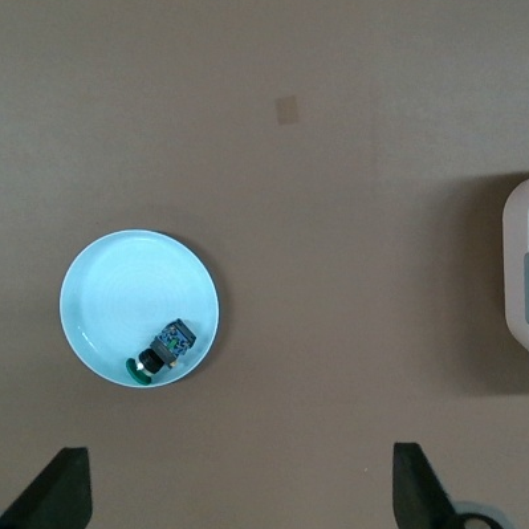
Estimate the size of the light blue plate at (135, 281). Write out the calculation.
True size ≈ 18.5 cm
Opposite edges: (82, 251), (195, 365)
Size in the image = √((195 − 82)² + (365 − 251)²) = 161 px
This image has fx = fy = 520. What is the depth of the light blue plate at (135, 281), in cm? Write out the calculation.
Distance from the camera = focal length × true size / size in the image = 520 × 18.5 / 161 = 59.8 cm
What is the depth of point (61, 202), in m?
0.598
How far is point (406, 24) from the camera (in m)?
0.556
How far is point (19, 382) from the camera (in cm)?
62.7
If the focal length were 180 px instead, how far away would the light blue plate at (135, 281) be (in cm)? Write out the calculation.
Distance from the camera = focal length × true size / size in the image = 180 × 18.5 / 161 = 20.7 cm
